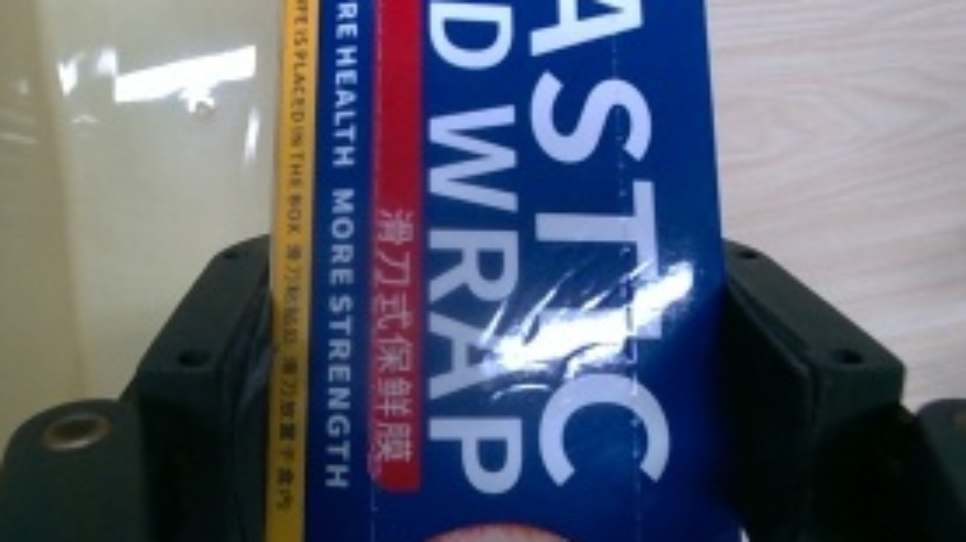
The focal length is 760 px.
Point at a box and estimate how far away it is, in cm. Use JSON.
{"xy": [502, 526], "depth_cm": 8.2}
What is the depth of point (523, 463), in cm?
8.4
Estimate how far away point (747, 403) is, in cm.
8.5
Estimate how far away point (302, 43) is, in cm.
9.4
